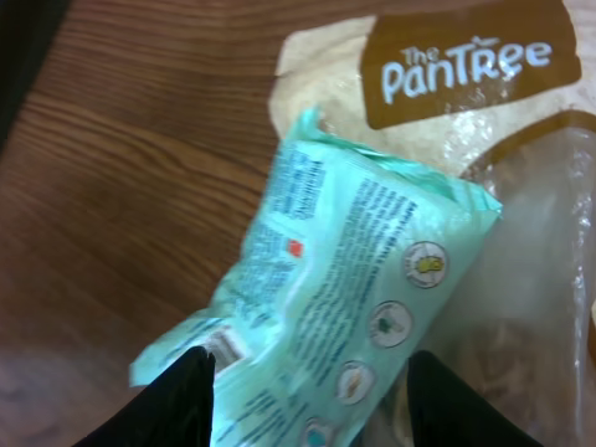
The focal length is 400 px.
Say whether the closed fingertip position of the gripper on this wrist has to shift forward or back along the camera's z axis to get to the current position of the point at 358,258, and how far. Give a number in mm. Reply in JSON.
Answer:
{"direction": "forward", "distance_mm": 23}

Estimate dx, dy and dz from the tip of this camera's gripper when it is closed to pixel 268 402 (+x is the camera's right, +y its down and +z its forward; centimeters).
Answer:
(-1.4, 2.1, 3.1)

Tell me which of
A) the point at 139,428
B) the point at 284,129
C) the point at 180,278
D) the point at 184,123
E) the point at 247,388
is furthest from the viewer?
the point at 184,123

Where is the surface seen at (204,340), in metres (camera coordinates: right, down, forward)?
(-0.032, 0.041, 0.143)

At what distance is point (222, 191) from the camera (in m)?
0.205

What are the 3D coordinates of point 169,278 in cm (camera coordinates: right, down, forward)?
(-6.5, 2.8, 20.9)

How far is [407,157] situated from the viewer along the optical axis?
13.2 centimetres

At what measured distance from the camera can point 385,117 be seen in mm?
138

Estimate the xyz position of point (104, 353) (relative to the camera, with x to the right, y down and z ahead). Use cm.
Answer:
(-10.1, 6.8, 21.6)

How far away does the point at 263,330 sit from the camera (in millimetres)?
134

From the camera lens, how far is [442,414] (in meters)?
0.071

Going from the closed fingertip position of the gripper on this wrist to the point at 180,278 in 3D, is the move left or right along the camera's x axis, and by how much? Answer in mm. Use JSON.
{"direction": "left", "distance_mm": 64}

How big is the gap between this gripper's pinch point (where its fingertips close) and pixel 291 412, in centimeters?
3.9

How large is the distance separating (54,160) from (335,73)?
212 millimetres

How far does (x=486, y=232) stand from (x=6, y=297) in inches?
11.17

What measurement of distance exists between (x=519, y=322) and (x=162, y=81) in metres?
0.226

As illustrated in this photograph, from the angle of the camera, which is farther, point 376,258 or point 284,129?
point 284,129

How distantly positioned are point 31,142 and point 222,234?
18.3cm

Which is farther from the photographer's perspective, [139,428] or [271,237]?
[271,237]

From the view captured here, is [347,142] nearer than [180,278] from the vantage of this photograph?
Yes

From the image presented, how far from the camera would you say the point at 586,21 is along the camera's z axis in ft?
0.383

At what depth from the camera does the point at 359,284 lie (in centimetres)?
11.7

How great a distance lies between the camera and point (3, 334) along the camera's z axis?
0.840 feet

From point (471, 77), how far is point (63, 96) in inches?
10.63

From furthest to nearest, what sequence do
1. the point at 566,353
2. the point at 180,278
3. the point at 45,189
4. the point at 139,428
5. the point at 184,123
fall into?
the point at 45,189
the point at 184,123
the point at 180,278
the point at 566,353
the point at 139,428

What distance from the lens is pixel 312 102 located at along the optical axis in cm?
15.6

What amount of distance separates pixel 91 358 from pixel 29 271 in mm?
81
